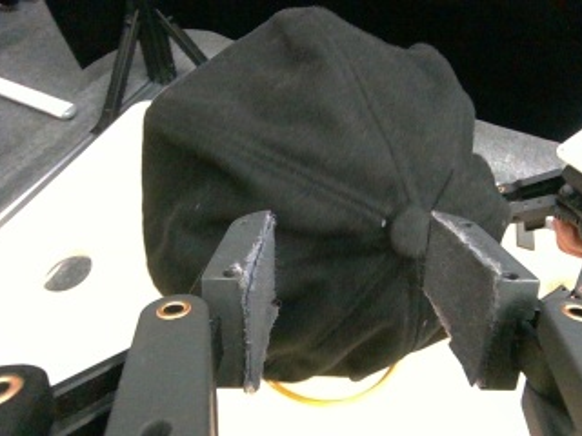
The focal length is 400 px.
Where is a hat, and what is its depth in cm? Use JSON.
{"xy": [311, 129], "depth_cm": 15.7}
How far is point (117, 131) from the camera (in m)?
0.492
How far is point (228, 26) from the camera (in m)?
1.561
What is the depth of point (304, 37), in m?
0.174
